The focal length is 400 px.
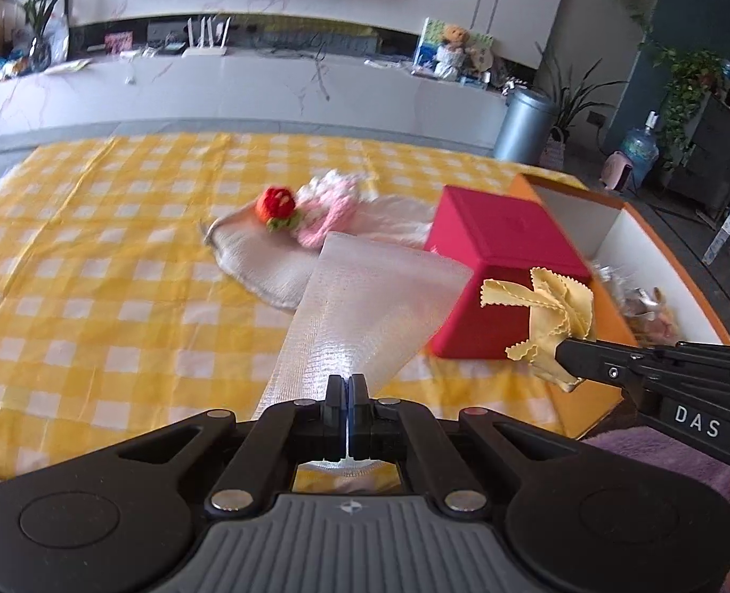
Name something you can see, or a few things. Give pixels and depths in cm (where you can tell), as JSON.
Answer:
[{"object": "white fabric pouch", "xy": [263, 259], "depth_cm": 38.2}, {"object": "red knitted flower", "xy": [274, 203], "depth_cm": 38.2}, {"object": "yellow checked tablecloth", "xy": [81, 275], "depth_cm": 33.2}, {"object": "translucent white bubble-wrap bag", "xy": [370, 307]}]

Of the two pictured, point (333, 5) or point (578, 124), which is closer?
point (333, 5)

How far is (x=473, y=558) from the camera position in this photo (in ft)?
0.162

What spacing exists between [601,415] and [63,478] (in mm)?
347

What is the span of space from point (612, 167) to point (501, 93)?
2.845ft

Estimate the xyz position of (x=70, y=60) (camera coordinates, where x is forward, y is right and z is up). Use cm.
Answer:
(129.1, -145.1, 116.9)

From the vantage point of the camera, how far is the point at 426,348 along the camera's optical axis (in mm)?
363

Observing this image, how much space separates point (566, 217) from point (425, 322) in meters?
0.408

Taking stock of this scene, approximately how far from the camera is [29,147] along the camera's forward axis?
123.7cm

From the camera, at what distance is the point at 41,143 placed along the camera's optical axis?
1.264m

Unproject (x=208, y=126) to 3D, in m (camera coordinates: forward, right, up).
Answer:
(1.522, -0.679, 0.740)

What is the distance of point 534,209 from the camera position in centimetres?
36.2

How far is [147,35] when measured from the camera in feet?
4.599

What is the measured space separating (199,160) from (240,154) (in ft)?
0.211

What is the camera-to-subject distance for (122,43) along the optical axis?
1387mm

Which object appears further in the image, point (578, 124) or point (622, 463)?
point (578, 124)

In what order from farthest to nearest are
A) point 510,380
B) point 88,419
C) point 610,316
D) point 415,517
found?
1. point 510,380
2. point 610,316
3. point 88,419
4. point 415,517

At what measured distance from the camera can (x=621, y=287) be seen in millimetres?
315
